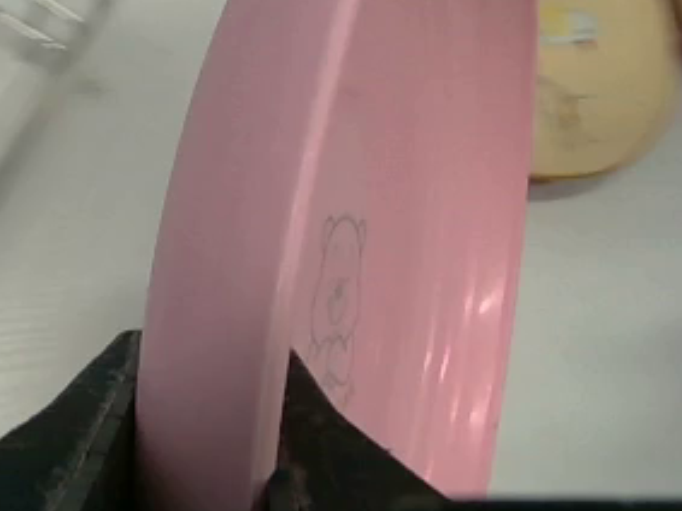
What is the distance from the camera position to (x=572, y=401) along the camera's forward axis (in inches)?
20.49

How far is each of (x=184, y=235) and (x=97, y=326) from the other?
13.49 inches

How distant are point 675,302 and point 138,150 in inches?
12.63

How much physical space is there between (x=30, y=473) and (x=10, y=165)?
0.374m

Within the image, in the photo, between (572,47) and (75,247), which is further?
(572,47)

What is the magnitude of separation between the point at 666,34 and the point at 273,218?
0.524 meters

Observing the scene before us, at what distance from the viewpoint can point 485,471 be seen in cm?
26.0

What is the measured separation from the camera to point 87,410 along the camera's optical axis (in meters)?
0.105

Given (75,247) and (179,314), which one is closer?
(179,314)

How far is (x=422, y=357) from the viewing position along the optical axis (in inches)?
9.67

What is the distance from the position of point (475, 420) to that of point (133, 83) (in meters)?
0.285

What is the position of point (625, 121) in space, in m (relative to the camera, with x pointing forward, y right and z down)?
(0.542, 0.157, -0.075)

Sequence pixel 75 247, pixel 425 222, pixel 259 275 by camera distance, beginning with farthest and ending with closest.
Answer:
pixel 75 247 > pixel 425 222 > pixel 259 275

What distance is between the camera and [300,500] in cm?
8.3

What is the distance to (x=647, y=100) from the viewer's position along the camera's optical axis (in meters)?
0.550

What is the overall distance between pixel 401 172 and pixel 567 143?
12.91 inches

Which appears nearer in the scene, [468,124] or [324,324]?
[324,324]

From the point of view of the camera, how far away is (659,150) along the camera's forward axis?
58.9 centimetres

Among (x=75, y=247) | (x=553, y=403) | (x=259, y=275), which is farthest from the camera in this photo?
(x=553, y=403)

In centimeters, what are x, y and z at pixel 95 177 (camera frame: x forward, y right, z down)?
(44.8, -11.9, -3.8)

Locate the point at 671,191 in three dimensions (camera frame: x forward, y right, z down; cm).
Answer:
(58.6, 19.6, -3.8)

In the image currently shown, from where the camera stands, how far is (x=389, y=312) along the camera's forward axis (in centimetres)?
23.0

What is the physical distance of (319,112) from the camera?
0.097m
